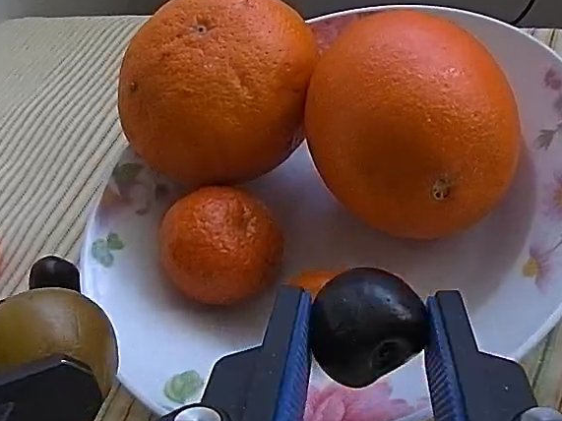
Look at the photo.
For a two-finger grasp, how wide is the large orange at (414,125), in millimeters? 68 mm
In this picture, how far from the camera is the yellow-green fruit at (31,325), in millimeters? 118 mm
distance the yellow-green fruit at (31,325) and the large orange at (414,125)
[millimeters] 106 mm
